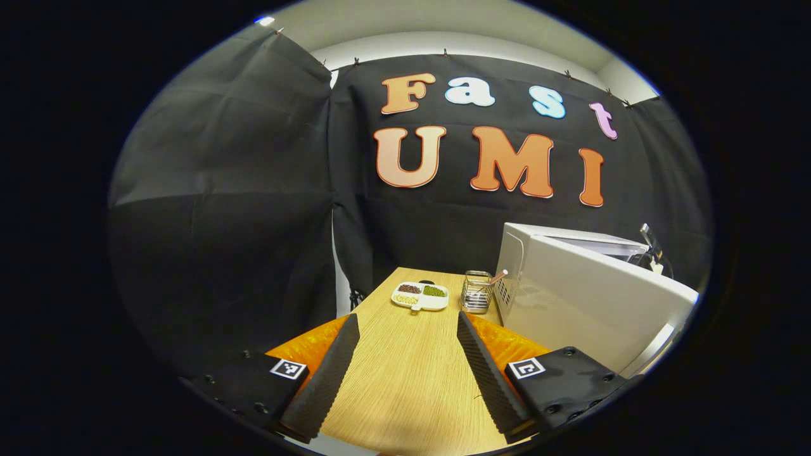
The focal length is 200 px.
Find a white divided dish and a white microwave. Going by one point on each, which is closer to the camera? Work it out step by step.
White divided dish: pixel (432, 303), depth ≈ 50.3 cm
White microwave: pixel (550, 290), depth ≈ 24.5 cm
Comparison: 24.5 < 50.3
Closer: white microwave
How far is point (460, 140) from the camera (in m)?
0.73
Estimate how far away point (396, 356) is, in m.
0.29
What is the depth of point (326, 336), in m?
0.11
